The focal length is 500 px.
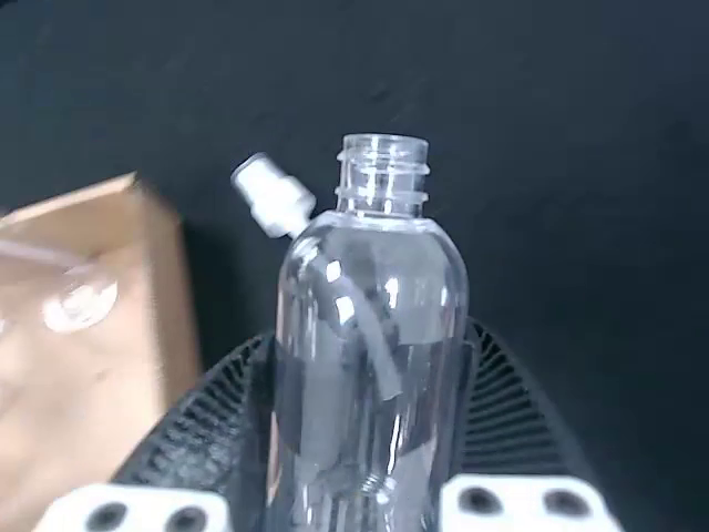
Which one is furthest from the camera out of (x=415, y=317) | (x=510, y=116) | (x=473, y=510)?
(x=510, y=116)

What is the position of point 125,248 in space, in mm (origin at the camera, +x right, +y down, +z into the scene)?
(-124, -7, 282)

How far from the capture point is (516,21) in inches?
11.62

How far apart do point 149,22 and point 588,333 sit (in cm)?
31.9

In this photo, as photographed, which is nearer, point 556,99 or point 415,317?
point 415,317

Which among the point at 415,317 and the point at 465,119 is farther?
the point at 465,119

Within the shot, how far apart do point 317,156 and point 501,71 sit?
114mm

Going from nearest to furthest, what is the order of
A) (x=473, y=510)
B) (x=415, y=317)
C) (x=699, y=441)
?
(x=473, y=510), (x=415, y=317), (x=699, y=441)

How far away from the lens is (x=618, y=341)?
237mm

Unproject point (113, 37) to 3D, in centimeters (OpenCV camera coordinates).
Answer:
(-15.2, -14.5, 32.8)

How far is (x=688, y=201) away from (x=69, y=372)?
325 millimetres

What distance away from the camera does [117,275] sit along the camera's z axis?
27.7 centimetres

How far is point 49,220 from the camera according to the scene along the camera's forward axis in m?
0.255

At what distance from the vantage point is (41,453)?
253 mm

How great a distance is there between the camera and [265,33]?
0.313m

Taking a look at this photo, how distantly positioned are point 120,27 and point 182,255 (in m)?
0.167

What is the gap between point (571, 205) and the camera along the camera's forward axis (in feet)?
0.841

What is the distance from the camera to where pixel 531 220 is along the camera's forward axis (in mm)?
257

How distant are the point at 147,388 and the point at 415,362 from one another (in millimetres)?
193

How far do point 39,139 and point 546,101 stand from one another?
30.3 centimetres

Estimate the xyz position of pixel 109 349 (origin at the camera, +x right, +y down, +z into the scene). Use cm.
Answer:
(-12.4, 4.6, 26.3)

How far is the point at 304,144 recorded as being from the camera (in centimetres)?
28.8

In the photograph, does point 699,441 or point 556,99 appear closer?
point 699,441
